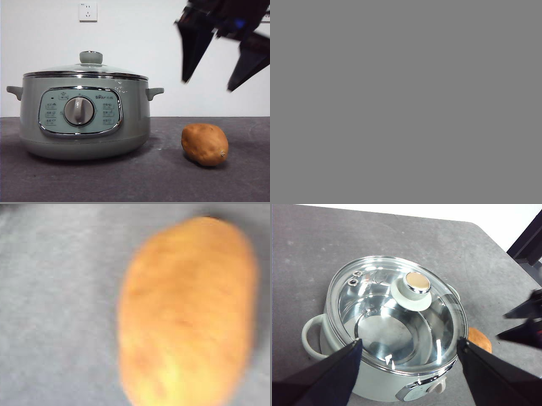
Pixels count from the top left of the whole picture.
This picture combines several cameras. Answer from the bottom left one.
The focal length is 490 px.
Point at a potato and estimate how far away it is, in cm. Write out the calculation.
Position in the image: (187, 321)
Edges: (118, 320), (253, 330)
Apparent size = √((253 - 118)² + (330 - 320)²) = 135 px
Physical size ≈ 6.1 cm
Depth = focal length · physical size / apparent size = 490 · 6.1 / 135 = 22.1 cm
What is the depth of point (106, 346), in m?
0.26
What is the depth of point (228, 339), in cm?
20.6
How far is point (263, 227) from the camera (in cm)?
25.0
